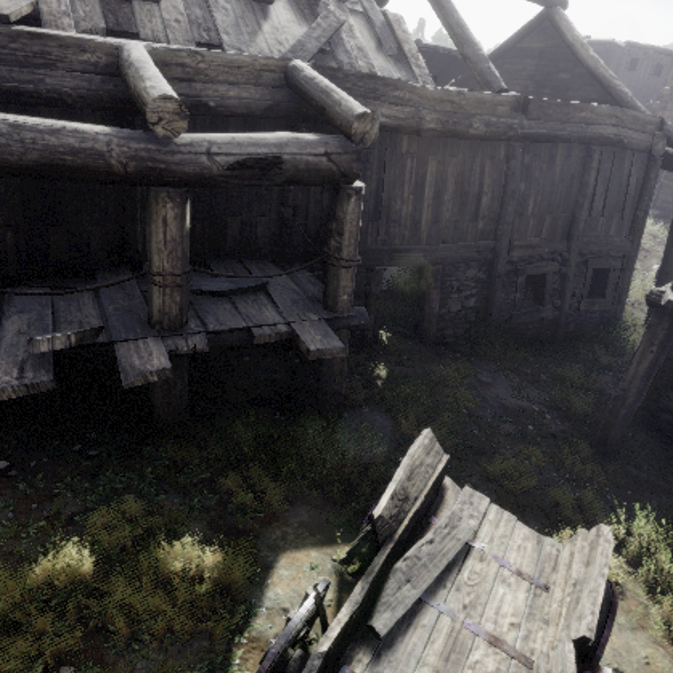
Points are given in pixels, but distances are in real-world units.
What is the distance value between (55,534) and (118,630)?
1230mm

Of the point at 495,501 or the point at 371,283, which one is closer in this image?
the point at 495,501

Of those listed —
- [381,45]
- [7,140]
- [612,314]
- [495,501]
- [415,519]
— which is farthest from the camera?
[612,314]

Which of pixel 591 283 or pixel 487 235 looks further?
pixel 591 283

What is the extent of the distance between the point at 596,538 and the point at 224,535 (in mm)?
3472

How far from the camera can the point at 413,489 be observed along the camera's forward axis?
4786 millimetres

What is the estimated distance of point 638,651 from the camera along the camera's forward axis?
15.8 ft

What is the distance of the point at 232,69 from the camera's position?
7.72 metres

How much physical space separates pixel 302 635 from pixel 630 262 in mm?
13049

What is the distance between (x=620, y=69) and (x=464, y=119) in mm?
40157

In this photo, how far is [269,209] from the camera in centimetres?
872

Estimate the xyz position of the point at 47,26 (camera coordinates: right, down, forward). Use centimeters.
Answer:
(-379, -413, 738)

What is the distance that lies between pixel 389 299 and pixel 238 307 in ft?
21.6

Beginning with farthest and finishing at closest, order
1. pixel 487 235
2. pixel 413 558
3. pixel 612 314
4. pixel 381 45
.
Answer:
pixel 612 314 → pixel 487 235 → pixel 381 45 → pixel 413 558

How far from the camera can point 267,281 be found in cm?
783

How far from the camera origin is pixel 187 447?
663 centimetres

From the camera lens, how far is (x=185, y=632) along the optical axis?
430 centimetres

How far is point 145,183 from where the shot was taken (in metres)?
5.85

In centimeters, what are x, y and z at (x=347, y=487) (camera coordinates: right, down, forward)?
(18, 196, 669)

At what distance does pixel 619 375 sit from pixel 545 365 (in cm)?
216

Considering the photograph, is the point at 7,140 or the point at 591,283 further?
the point at 591,283

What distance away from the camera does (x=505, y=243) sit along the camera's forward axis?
11.0m

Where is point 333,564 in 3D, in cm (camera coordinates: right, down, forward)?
(-1, 231, 521)
